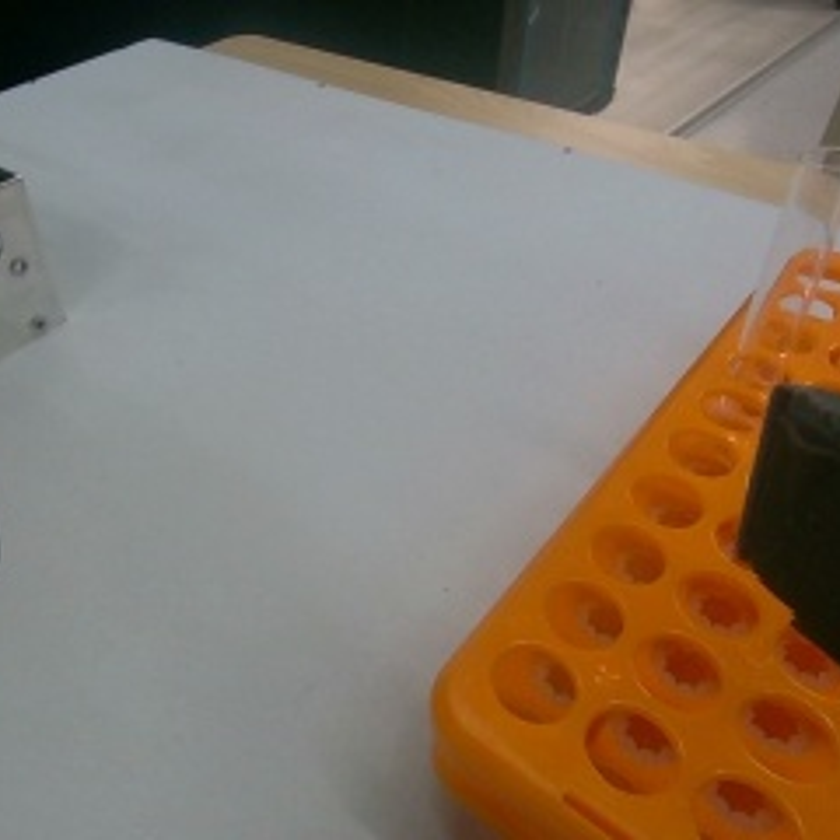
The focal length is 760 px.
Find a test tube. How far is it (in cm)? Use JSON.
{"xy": [827, 166], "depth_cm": 19.1}
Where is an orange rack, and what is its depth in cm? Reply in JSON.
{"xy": [649, 719], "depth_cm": 15.9}
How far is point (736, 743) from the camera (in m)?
0.153
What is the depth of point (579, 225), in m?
0.398
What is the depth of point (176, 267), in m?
0.388
